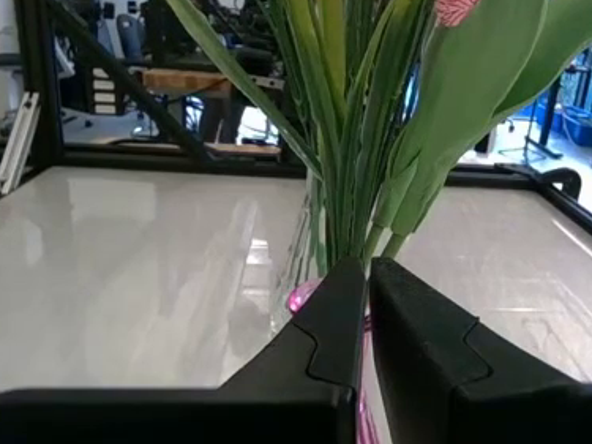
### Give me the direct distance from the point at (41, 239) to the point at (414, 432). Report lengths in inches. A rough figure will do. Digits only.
22

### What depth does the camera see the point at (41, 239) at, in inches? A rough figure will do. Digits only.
22

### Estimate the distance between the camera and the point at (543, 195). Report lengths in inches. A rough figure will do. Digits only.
30

